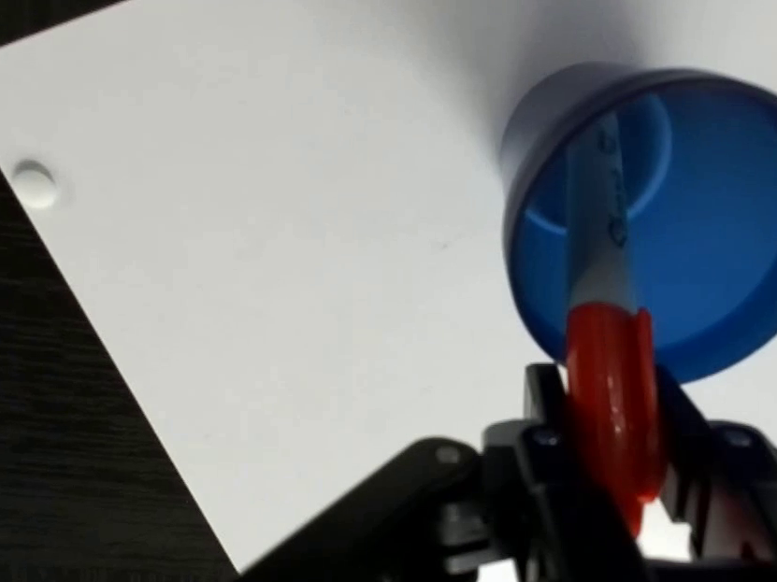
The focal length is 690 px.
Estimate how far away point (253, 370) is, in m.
0.248
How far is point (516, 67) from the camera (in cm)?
22.0
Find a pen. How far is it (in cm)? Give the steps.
Position in the image: (605, 346)
Edges: (565, 337), (652, 329)
Size in pixels = sqrt((652 - 565)^2 + (337 - 329)^2) = 87 px
Actual size: about 1.9 cm
Distance from the camera = focal length * actual size / size in pixels = 690 * 1.9 / 87 = 15.1 cm
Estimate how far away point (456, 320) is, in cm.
24.8
